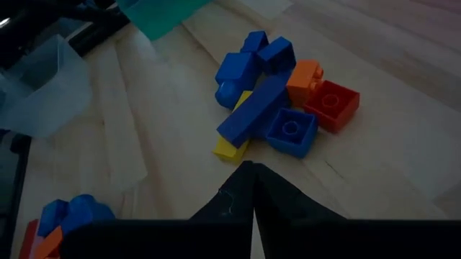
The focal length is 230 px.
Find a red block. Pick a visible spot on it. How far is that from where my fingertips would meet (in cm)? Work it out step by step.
Where the fingertips would meet: pixel (254, 170), depth ≈ 10.9 cm
Red block: pixel (333, 101), depth ≈ 19.4 cm
Ahead = object depth − fingertip depth = 19.4 − 10.9 = 8.5 cm
Right of the fingertips ≈ 7.4 cm
Down from the fingertips ≈ -4.3 cm
Total distance = √(ahead² + right² + down²) = √(8.5² + 7.4² + (-4.3)²) = 12.1 cm
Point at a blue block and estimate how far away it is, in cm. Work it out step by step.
Position in the image: (292, 133)
Opposite edges: (272, 123), (313, 139)
Apparent span = √((313 − 272)² + (139 − 123)²) = 44 px
True span ≈ 3.5 cm
Distance from the camera = focal length × true span ÷ apparent span = 230 × 3.5 ÷ 44 = 18.3 cm
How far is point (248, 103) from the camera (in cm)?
21.7
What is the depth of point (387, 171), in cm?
16.8
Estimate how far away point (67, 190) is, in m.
0.295
